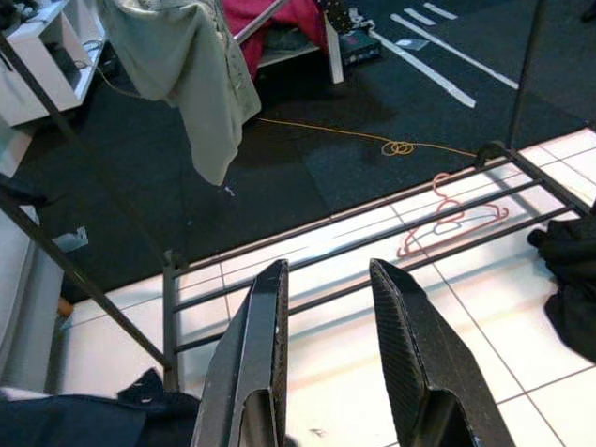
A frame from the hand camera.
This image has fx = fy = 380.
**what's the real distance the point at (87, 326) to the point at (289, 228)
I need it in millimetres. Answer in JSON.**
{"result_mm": 635}

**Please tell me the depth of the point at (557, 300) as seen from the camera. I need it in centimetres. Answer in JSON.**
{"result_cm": 86.1}

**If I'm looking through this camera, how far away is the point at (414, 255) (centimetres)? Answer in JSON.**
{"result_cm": 102.7}

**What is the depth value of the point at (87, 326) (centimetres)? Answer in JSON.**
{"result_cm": 106.3}

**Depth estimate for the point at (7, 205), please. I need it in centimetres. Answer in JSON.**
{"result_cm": 48.3}

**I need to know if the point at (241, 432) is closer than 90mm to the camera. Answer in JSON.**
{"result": true}

